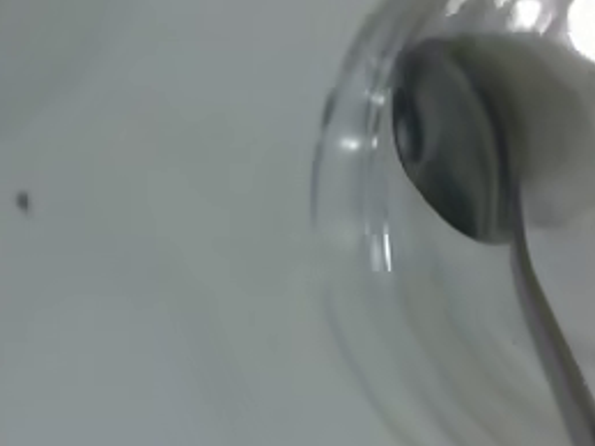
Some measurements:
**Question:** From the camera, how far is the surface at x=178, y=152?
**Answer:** About 24.3 cm from the camera.

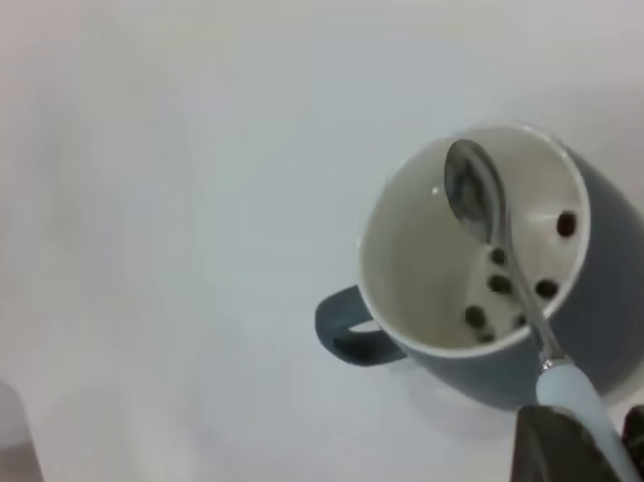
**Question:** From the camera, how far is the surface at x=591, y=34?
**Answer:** About 32.2 cm from the camera.

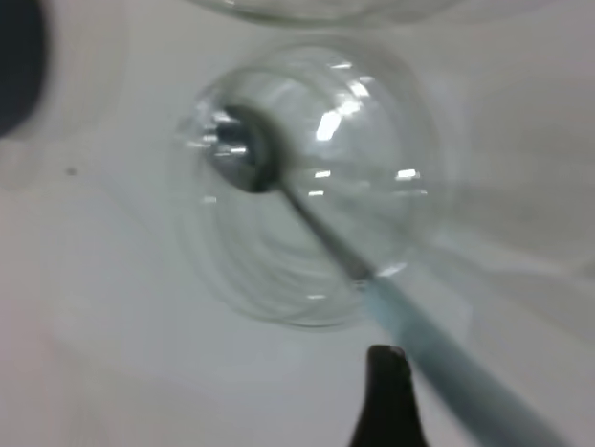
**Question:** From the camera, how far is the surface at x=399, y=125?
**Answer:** About 15.7 cm from the camera.

